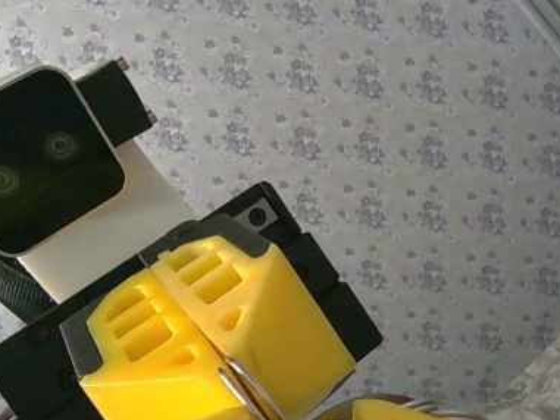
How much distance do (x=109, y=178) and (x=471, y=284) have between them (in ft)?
2.369

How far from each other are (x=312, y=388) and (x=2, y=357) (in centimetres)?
9.6

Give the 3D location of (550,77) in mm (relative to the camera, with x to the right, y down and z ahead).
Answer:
(369, -182, 769)

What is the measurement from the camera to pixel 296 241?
192 mm

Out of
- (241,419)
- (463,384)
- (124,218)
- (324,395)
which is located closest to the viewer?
(241,419)

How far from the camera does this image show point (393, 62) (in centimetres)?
75.2

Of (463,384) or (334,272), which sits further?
(463,384)

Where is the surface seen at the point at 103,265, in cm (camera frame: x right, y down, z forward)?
(-5.4, 1.7, 17.7)

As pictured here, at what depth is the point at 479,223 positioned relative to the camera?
2.604 feet

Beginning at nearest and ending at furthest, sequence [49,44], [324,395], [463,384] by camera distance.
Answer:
[324,395]
[49,44]
[463,384]

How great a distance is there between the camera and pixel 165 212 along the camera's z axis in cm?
18.4

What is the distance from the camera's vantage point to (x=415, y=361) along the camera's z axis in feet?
2.683

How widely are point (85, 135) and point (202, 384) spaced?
0.300ft

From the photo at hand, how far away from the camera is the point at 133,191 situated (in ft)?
0.587

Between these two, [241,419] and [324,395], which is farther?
[324,395]

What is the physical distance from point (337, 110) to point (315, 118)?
31mm

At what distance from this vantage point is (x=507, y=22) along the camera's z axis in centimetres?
75.4

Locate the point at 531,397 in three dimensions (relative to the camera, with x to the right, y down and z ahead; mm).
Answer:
(319, 238, 714)

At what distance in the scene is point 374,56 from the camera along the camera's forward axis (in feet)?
2.458

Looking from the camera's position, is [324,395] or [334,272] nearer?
[324,395]

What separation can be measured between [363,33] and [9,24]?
1.446 feet

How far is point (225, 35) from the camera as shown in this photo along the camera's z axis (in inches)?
28.79

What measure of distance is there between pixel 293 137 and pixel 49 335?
24.13 inches
